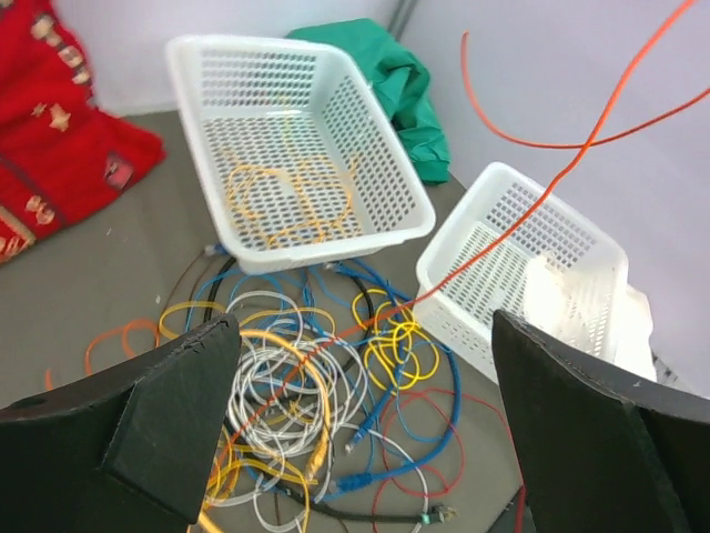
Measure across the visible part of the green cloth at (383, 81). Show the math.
Physical size ≈ 29.9 cm
Edges: (330, 23), (448, 151)
Size in the image = √((448 - 330)² + (151 - 23)²) = 174 px
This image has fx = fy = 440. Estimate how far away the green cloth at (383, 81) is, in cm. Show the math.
Depth = focal length × physical size / size in the image = 440 × 29.9 / 174 = 75.6 cm
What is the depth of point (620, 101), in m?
0.64
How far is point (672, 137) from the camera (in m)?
0.61
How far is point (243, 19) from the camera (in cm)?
67.0
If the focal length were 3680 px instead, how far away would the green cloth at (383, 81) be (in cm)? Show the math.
Depth = focal length × physical size / size in the image = 3680 × 29.9 / 174 = 632.4 cm
